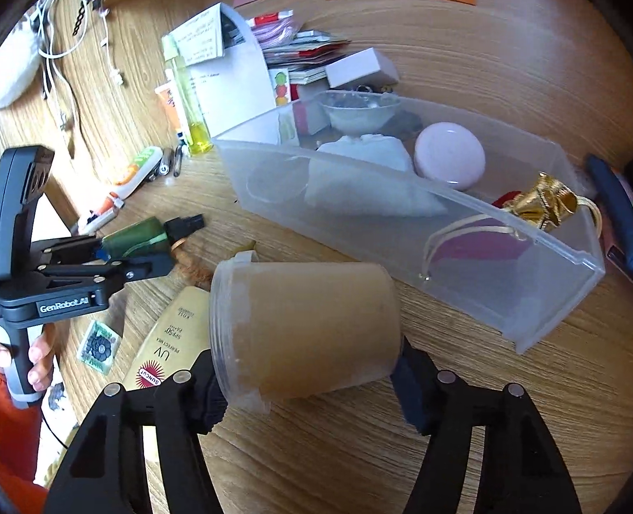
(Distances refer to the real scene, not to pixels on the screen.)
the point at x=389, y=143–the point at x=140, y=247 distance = 21.0 cm
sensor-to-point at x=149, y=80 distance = 26.6 cm
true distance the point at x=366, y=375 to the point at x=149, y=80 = 47.5 cm
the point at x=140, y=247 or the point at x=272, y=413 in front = the point at x=272, y=413
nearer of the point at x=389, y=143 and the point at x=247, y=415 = the point at x=247, y=415
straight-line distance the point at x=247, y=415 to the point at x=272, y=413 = 1.3 cm
